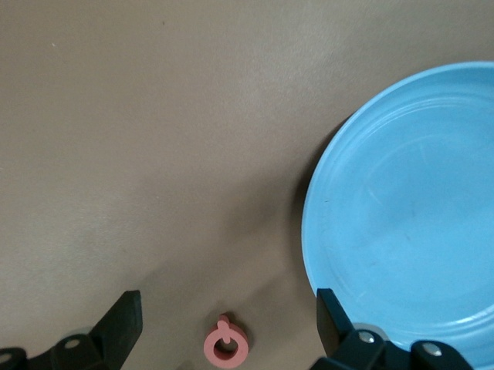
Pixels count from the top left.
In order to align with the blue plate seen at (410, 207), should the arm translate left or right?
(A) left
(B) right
B
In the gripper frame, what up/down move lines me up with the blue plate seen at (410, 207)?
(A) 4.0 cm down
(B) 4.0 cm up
B
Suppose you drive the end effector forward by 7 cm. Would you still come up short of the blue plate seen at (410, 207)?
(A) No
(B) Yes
A
